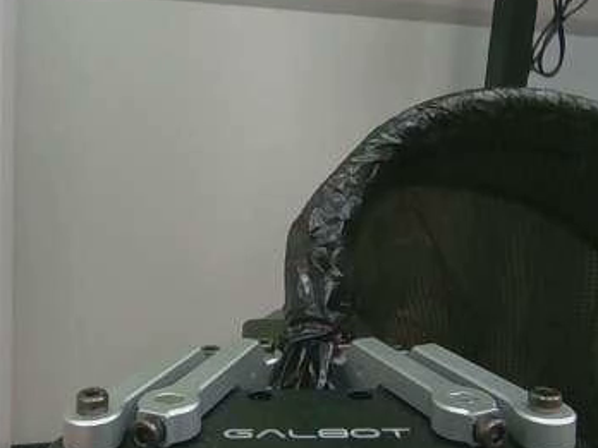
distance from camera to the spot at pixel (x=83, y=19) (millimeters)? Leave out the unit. 835
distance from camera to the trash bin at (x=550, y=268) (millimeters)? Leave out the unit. 301
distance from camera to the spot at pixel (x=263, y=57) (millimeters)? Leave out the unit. 917
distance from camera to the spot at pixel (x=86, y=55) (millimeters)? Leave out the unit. 847
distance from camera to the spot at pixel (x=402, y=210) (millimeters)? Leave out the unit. 279
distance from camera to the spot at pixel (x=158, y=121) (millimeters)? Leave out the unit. 896
